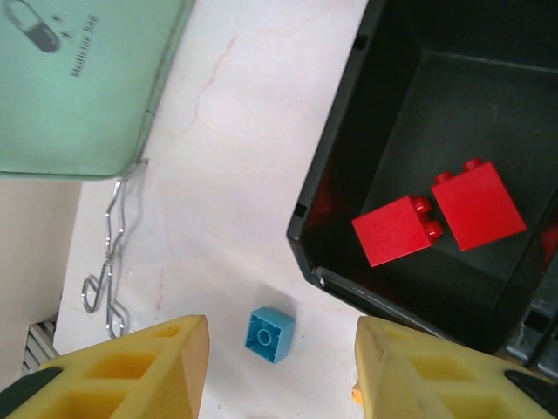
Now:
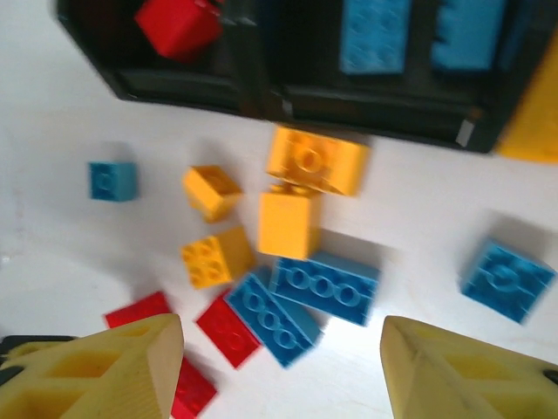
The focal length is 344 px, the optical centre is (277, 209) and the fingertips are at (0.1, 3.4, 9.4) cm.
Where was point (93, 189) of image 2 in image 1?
[249, 338]
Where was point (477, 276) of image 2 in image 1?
out of view
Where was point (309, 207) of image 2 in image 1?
out of view
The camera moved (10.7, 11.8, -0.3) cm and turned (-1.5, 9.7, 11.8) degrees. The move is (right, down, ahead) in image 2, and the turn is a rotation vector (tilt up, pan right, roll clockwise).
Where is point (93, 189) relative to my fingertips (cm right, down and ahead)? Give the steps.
Same point in image 1: (249, 338)
Lens distortion: small
Without the rotation = (249, 338) rotated by (1.5, -9.7, -11.8) degrees = (217, 340)
Disparity in y = 340 − 189 = 151 px
Pixels from centre = 340 − 209 = 131 px
Depth = (focal length × move down − pixels from centre × move ahead) ÷ disparity = (344 × 11.8 − 131 × (-0.3)) ÷ 151 = (4059.2 − (-39.3)) ÷ 151 = 4098.5 ÷ 151 = 27.1 cm
Right of the camera ≈ -14.6 cm
Down from the camera ≈ -1.6 cm
Offset = (right, down, depth) − fingertips = (-14.6, -1.6, 27.1) − (0.1, 3.4, 9.4) = (-14.7, -5.0, 17.7) cm
Would closing now pinch that exact spot? no
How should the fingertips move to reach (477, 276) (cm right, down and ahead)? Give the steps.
Same point in image 1: out of view, so can't triangulate
Depth by eye ≈ 18.3 cm
Right of the camera ≈ 10.8 cm
Down from the camera ≈ 3.6 cm
Offset = (right, down, depth) − fingertips = (10.8, 3.6, 18.3) − (0.1, 3.4, 9.4) = (10.7, 0.2, 8.9) cm
Would closing now pinch that exact spot? no
